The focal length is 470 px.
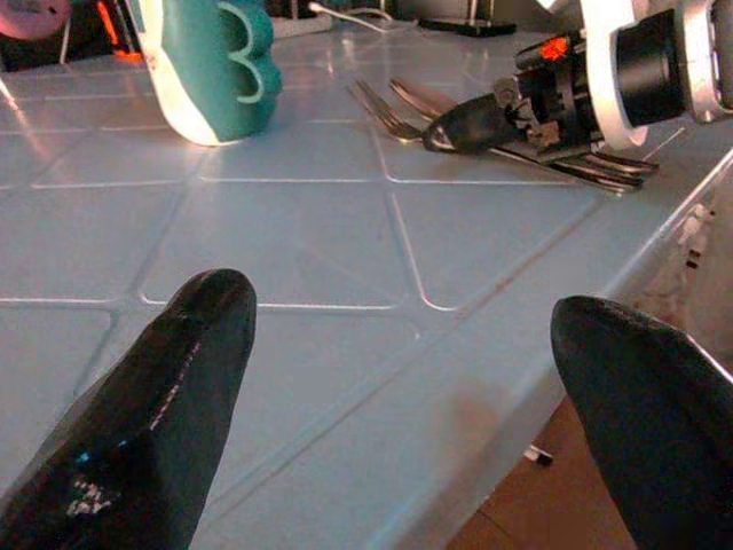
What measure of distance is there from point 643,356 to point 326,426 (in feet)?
0.26

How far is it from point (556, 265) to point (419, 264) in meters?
0.05

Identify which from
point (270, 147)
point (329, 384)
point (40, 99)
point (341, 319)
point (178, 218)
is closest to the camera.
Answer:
point (329, 384)

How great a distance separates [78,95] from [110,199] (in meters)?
0.28

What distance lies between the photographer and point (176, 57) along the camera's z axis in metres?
0.27

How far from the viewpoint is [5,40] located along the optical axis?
55.1 cm

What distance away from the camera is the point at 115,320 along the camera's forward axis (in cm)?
16.4

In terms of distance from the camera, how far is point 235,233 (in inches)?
8.23

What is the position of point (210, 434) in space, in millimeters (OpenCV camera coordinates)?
(-26, 26, 75)

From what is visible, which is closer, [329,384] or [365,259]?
[329,384]

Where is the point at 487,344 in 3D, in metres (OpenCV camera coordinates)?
(0.036, 0.022, 0.146)

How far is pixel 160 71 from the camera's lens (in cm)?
27.3

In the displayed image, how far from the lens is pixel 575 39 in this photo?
0.683 feet

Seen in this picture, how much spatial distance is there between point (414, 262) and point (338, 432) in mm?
80

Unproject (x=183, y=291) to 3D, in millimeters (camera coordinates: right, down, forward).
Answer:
(-35, 3, 86)

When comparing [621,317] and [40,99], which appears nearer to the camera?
[621,317]

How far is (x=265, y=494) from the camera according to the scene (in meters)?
0.11

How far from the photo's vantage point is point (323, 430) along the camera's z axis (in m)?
0.12

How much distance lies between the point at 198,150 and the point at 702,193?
0.29 m

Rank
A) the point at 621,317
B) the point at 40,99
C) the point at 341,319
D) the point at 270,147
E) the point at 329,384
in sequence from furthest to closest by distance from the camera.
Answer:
the point at 40,99
the point at 270,147
the point at 341,319
the point at 329,384
the point at 621,317

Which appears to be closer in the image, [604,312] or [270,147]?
[604,312]

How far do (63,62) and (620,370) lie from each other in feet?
2.43

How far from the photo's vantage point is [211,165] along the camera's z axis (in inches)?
10.87
